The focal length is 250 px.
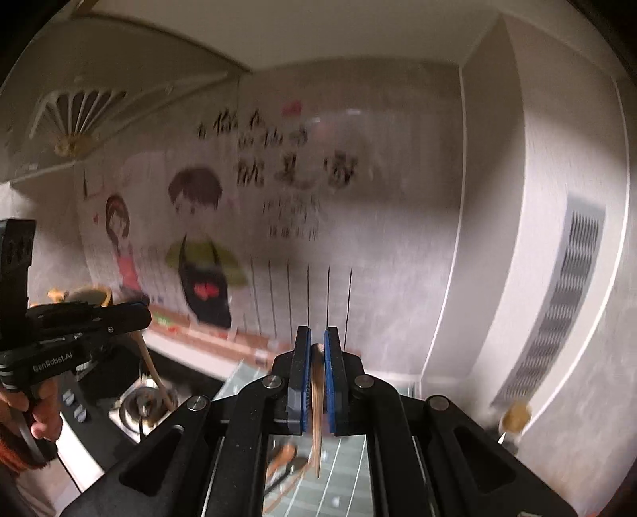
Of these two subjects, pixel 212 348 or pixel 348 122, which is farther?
pixel 212 348

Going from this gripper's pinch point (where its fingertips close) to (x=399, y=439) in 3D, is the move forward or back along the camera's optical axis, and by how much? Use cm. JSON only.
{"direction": "back", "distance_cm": 8.0}

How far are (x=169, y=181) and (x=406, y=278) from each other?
55.7cm

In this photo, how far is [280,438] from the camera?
1.372 feet

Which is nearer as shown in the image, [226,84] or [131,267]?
[226,84]

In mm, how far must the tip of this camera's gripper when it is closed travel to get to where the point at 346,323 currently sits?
373

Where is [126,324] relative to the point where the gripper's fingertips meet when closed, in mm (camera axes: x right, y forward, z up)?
(-143, 8, -4)

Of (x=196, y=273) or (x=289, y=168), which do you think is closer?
(x=289, y=168)

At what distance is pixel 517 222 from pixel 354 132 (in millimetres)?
279

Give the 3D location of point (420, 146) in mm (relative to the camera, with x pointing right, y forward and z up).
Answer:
(161, 327, 195)

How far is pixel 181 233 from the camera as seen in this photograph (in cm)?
52.1

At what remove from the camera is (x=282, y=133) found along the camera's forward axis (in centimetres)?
37.5

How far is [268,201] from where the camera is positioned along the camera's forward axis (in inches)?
17.02

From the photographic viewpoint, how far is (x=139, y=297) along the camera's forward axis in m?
0.69

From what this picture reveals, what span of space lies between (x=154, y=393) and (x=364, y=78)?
78.5 cm

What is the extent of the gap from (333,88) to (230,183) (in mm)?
262

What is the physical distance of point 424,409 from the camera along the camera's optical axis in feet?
0.21

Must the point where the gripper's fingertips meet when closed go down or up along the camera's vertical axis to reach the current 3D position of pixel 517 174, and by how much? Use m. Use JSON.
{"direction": "up", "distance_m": 0.127}

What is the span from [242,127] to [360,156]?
0.741 ft

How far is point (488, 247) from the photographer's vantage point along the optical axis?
24.0 cm

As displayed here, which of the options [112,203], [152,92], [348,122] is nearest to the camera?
[348,122]

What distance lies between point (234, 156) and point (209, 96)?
6.17 inches

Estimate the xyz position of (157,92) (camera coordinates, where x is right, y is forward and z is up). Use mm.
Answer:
(-382, 372, 424)

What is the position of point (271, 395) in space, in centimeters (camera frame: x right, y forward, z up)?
(-1.5, 7.1, -4.1)

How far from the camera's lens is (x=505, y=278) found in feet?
0.63

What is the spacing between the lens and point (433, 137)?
0.32 meters

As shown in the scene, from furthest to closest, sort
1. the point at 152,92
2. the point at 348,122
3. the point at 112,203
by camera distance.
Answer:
the point at 112,203 → the point at 152,92 → the point at 348,122
